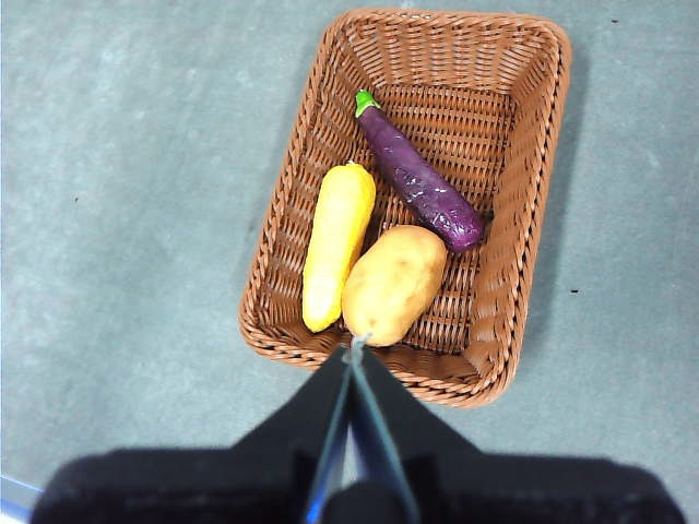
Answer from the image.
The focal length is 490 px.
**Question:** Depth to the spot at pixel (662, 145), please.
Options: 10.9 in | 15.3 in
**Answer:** 15.3 in

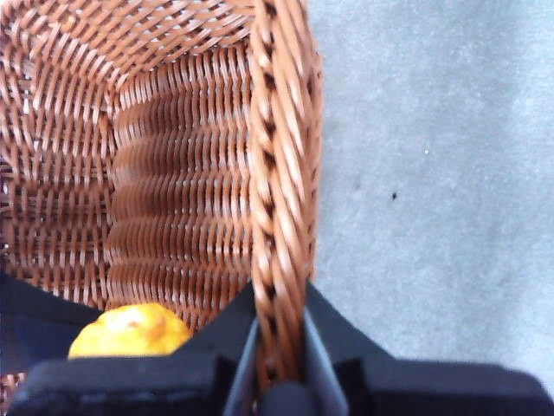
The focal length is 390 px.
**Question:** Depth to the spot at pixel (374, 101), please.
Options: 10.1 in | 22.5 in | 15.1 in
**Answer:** 10.1 in

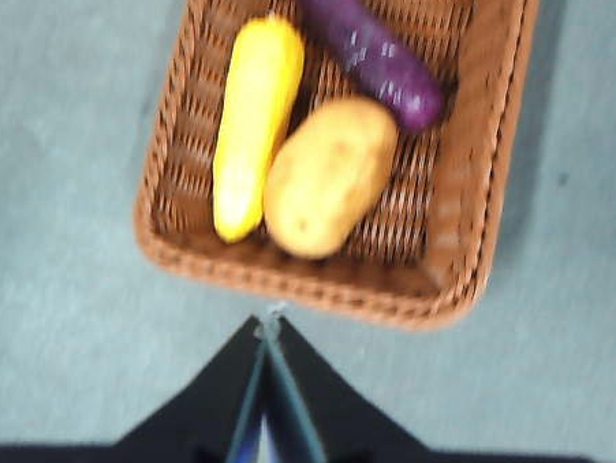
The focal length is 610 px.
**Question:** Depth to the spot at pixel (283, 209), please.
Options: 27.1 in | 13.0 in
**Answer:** 13.0 in

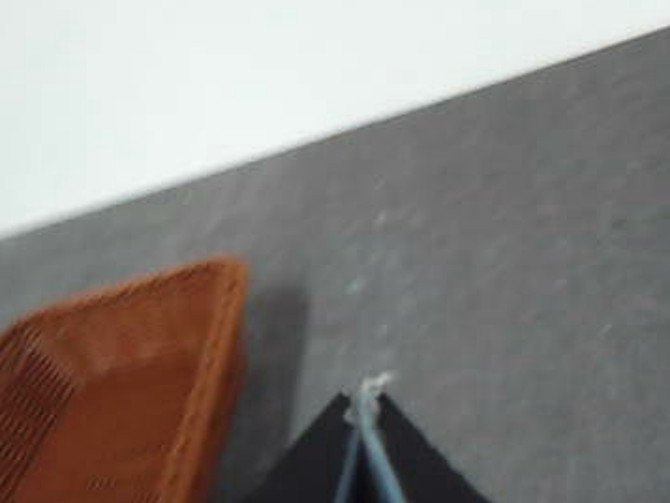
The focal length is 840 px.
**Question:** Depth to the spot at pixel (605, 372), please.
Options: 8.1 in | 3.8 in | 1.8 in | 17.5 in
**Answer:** 17.5 in

